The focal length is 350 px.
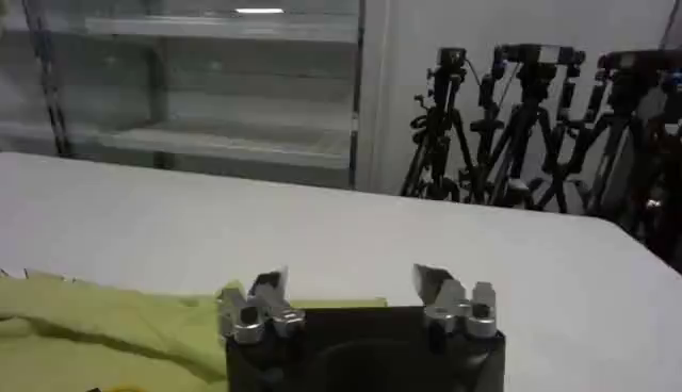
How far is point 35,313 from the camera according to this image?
301 mm

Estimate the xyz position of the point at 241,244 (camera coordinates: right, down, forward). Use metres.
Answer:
(-0.129, 0.052, 0.437)

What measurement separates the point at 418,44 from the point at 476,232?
1.155 m

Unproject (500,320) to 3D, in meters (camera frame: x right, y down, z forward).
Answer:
(0.144, 0.109, 0.326)

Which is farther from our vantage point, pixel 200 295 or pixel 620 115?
pixel 620 115

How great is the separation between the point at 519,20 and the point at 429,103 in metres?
0.452

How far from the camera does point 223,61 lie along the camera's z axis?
1413 millimetres

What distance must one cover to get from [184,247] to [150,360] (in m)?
0.178

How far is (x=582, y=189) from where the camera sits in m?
1.217

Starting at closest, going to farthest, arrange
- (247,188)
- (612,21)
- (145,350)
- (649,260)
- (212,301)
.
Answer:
(145,350)
(212,301)
(649,260)
(247,188)
(612,21)

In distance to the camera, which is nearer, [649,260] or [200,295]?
[200,295]

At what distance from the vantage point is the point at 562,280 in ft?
1.288

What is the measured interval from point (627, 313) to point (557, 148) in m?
0.989

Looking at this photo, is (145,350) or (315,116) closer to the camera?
(145,350)

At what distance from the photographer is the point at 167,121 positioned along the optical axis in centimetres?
149.5

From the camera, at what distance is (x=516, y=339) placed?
0.304 metres

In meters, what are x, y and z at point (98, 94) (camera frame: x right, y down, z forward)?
(-0.862, -0.378, 1.219)

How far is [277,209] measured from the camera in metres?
0.542

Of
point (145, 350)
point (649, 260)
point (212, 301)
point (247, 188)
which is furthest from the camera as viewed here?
point (247, 188)

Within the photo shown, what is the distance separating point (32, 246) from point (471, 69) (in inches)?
57.66

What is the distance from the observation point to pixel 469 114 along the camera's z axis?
144.6 cm

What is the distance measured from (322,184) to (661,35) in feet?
4.589

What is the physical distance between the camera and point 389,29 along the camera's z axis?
140.8cm
